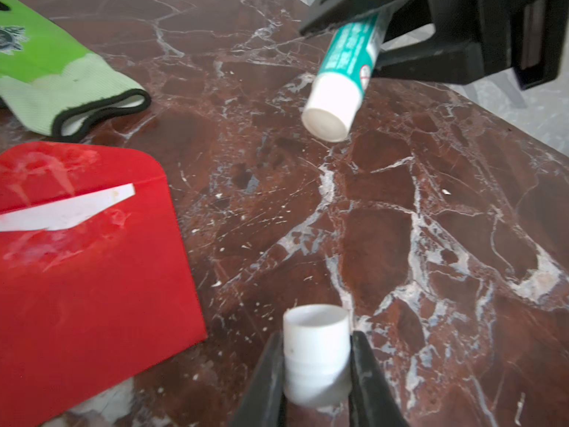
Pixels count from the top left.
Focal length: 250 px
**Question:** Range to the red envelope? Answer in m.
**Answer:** 0.135

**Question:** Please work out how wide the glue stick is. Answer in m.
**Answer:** 0.022

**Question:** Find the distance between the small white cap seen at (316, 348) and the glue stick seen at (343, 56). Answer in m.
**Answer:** 0.103

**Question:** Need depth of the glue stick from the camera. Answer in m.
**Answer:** 0.105

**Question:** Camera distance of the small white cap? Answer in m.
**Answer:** 0.067

